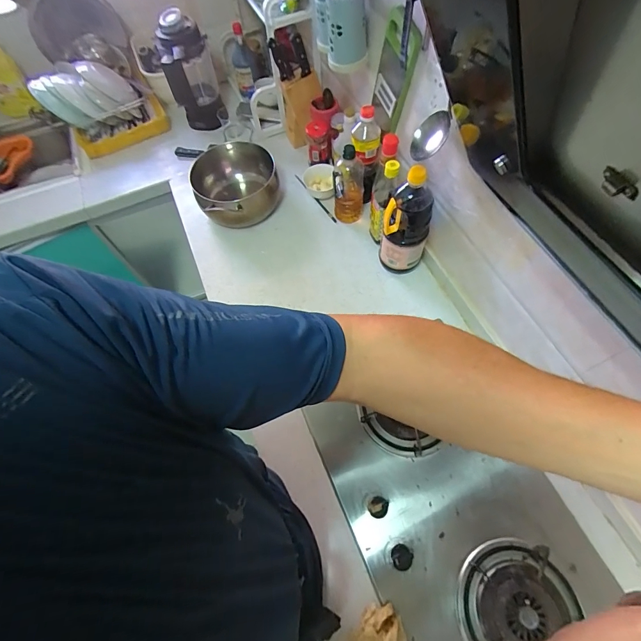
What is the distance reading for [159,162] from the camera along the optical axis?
1.242 meters

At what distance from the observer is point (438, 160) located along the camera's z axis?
0.754 metres

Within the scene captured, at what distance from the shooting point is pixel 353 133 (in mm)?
911

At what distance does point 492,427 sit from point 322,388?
13.1 centimetres

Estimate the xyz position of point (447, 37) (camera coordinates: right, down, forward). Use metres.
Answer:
(0.338, -0.754, 0.951)

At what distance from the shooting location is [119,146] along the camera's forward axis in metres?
1.256

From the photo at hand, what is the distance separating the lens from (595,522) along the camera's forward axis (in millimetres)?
656

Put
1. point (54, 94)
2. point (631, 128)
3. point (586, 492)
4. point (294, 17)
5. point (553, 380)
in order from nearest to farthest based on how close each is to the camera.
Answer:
point (553, 380)
point (631, 128)
point (586, 492)
point (294, 17)
point (54, 94)

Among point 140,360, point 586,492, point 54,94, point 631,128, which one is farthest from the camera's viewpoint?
point 54,94

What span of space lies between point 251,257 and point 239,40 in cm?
79.3

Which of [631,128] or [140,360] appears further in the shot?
[631,128]

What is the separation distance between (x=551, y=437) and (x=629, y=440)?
0.042 meters

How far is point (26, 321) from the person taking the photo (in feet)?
0.573

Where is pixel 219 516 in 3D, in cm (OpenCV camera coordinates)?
(-6.8, 13.3, 24.2)

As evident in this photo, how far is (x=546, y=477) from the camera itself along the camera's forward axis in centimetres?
71.1

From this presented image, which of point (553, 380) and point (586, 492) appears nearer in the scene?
point (553, 380)

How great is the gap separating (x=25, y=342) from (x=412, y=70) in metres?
0.794

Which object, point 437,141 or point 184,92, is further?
point 184,92

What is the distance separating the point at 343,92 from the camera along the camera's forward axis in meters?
1.039

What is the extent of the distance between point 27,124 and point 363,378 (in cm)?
171.1

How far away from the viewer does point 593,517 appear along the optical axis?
66.0 cm

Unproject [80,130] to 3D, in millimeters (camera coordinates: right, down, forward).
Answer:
(-808, -640, 1204)

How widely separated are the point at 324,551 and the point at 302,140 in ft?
3.813
